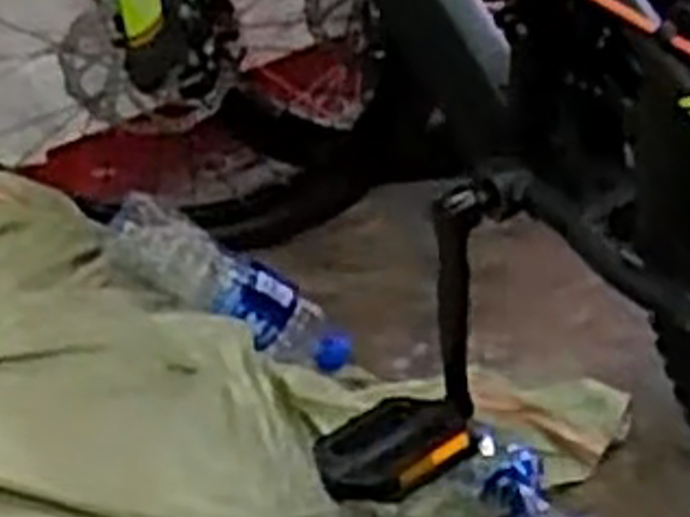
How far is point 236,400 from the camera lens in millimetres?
1049

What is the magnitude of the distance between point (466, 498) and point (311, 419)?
0.14 meters

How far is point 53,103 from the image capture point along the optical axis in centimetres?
135.4

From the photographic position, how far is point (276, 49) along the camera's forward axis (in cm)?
142.3

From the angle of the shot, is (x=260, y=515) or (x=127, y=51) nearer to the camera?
(x=260, y=515)

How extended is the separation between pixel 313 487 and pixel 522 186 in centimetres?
27.0

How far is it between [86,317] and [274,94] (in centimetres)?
47.0

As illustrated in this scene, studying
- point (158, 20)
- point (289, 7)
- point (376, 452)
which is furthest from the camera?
point (289, 7)

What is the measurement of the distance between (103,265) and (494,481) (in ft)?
1.23

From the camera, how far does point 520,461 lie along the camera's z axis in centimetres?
100.6

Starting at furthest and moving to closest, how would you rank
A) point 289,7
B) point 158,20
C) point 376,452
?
point 289,7
point 158,20
point 376,452

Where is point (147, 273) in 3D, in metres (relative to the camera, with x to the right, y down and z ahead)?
(-0.161, 0.014, 1.177)

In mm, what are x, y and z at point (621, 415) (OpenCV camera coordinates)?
(214, 122, 1071)

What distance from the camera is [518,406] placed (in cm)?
105.8

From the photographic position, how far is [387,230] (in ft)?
4.75

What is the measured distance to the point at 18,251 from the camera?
116.1 cm

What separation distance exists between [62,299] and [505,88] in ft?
1.35

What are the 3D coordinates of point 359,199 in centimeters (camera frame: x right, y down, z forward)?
(1.6, -6.0, 146.7)

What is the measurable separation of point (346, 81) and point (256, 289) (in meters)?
0.34

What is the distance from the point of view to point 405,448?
2.993 ft

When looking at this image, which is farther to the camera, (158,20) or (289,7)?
(289,7)

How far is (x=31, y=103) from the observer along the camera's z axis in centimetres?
135.9
